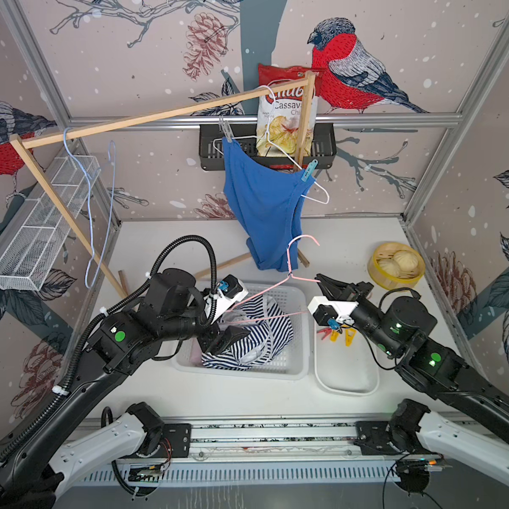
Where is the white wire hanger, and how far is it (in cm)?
(267, 134), 91.5 cm
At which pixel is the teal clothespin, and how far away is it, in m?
(309, 169), 0.708 m
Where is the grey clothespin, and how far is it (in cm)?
(229, 135), 81.7 cm
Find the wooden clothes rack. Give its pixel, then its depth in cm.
(20, 143), 53.0 cm
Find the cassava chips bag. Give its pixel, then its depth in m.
(280, 117), 0.871 m
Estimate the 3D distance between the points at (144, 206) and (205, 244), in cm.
80.5
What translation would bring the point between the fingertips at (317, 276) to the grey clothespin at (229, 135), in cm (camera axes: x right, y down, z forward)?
-19.8, -35.9, 15.0
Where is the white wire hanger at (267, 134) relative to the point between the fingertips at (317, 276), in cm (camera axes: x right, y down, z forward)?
-9.1, -39.7, 24.8
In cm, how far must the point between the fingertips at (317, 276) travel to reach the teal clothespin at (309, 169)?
24.7
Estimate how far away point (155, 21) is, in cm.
77.9
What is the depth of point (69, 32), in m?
0.782
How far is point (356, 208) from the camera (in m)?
1.279
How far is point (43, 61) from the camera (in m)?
0.809
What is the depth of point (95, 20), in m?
0.765
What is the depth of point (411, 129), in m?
1.014
